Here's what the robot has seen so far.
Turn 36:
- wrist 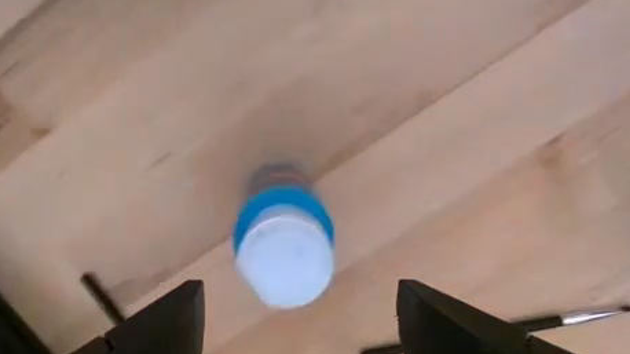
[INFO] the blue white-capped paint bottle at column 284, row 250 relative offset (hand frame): 4 millimetres left, then 7 millimetres up, then 17 millimetres forward
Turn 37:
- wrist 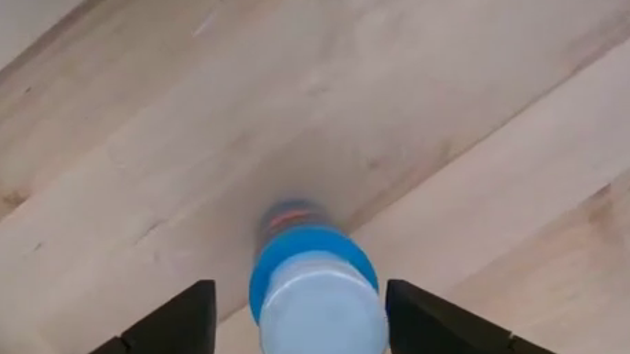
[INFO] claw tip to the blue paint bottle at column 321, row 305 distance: 13 millimetres
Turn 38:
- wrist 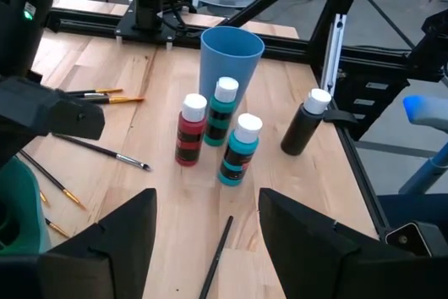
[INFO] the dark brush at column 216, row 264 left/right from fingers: 24 millimetres right
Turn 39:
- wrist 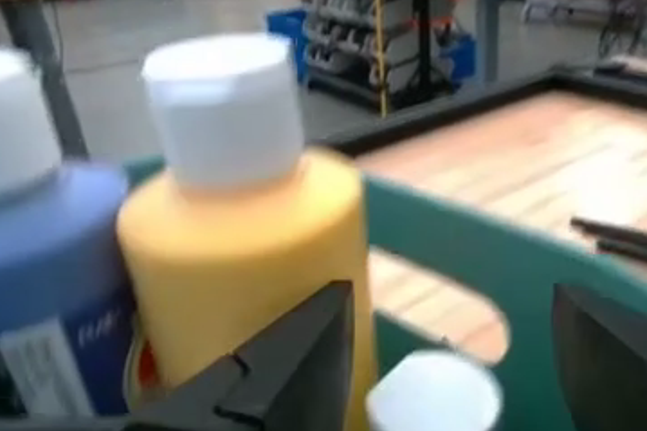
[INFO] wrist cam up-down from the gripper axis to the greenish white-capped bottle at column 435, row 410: 19 millimetres down
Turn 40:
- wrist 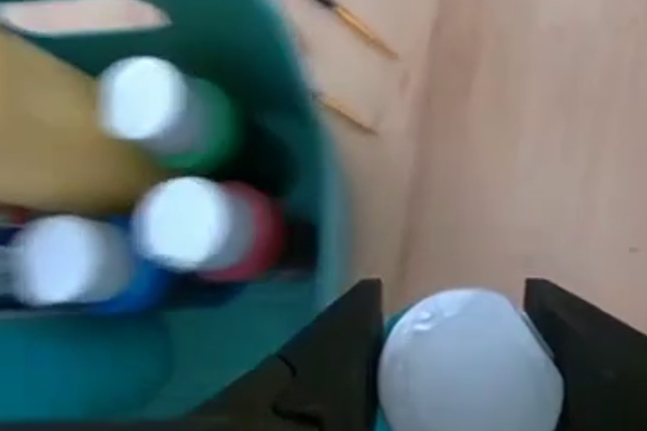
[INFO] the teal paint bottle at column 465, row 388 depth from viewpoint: 87 millimetres
